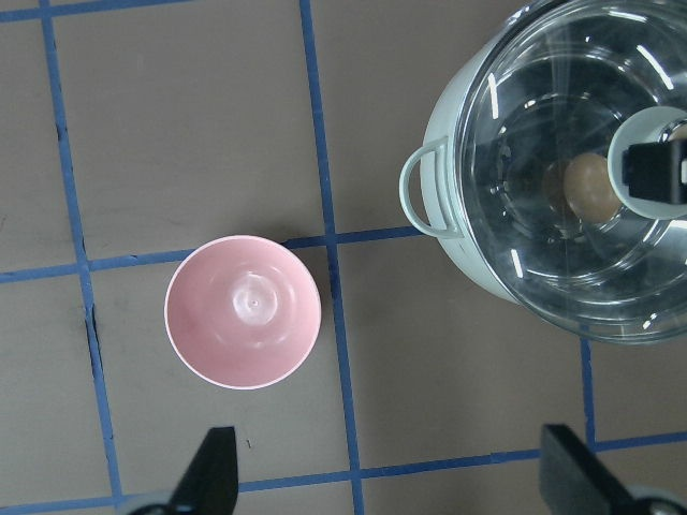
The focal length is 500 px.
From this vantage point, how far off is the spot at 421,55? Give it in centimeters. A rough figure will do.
47 cm.
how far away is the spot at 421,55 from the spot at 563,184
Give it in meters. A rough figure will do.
0.18 m.
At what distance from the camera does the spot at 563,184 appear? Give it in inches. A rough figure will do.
17 in.
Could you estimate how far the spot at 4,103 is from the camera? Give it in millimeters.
465 mm.
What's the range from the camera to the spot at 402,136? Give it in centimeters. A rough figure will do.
47 cm.
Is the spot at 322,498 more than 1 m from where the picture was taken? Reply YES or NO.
NO.
